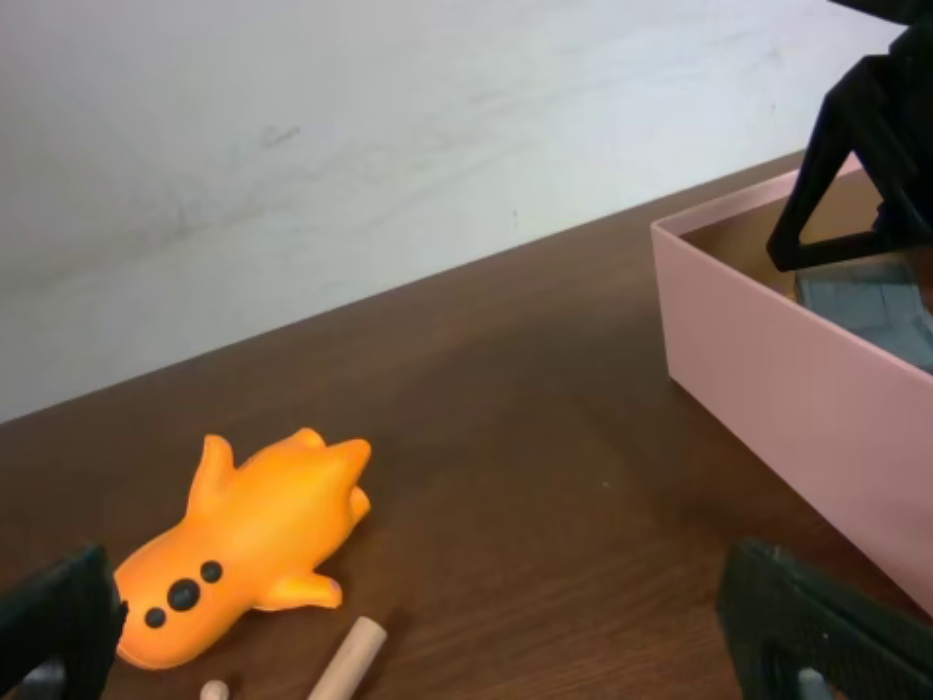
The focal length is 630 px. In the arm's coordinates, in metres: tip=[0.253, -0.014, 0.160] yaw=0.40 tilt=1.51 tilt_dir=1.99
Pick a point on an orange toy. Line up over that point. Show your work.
Orange toy: at (275, 512)
Where the gripper would land: below the image
Offset right in the image ≈ -0.112 m
Offset up in the image ≈ 0.165 m
Image right, in the arm's axes = (cos(yaw), sin(yaw)) = (cos(0.40), sin(0.40)) = (0.921, 0.389)
Image up, in the arm's axes = (-sin(yaw), cos(yaw)) = (-0.389, 0.921)
Move = offset right · image right + offset up · image up = -0.112 · (0.921, 0.389) + 0.165 · (-0.389, 0.921) = (-0.167, 0.108) m
Goal = tip + move = (0.253, -0.014) + (-0.167, 0.108) = (0.086, 0.094) m
Length of the move = √((-0.167)² + 0.108²) = 0.199 m
Lined up to begin with (within 0.02 m)? 0.199 ≥ 0.02, so no
